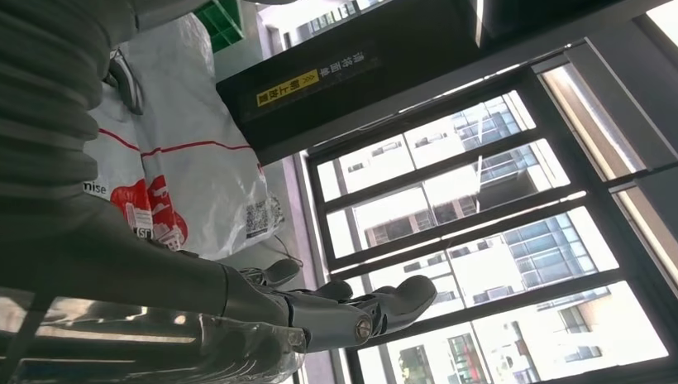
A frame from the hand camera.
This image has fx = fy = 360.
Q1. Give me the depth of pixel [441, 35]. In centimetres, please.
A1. 44.3 cm.

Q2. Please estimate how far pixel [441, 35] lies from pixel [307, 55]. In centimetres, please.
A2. 18.0 cm.

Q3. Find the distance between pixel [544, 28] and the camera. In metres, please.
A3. 0.401 m.

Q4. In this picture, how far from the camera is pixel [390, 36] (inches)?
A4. 18.3 in.

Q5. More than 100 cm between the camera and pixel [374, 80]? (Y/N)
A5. N.

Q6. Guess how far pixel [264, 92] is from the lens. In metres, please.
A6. 0.501 m.

